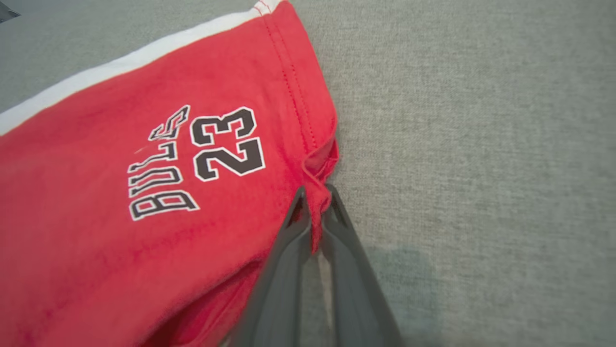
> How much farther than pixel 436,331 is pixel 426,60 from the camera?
Approximately 42 millimetres
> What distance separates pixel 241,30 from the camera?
Approximately 138 millimetres
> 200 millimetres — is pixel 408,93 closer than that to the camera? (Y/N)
Y
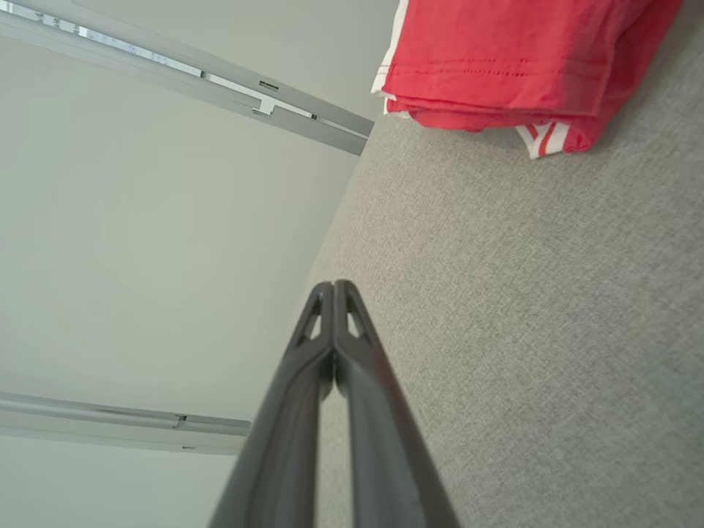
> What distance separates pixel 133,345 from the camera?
Approximately 920 millimetres
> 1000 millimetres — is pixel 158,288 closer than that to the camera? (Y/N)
Y
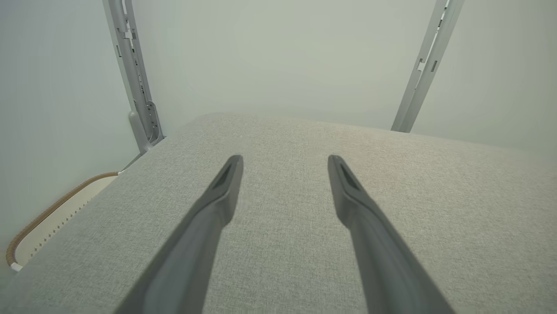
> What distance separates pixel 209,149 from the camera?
Approximately 368 millimetres
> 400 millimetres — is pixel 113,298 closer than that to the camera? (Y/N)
Y
